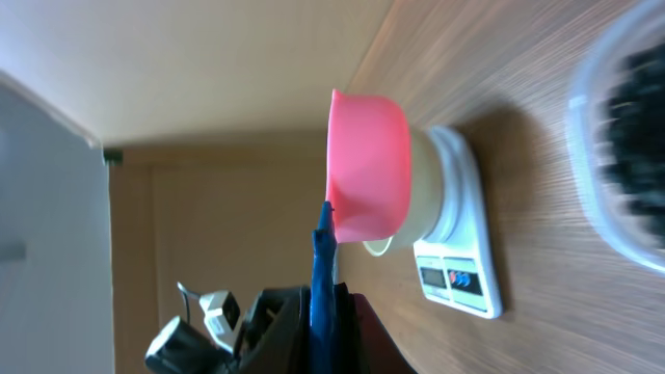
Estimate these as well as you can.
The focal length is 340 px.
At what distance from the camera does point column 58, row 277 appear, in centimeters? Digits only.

218.7

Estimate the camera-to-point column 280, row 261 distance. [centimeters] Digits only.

114.4

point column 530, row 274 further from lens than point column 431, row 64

no

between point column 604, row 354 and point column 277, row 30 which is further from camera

point column 277, row 30

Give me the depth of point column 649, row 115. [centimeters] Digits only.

13.9

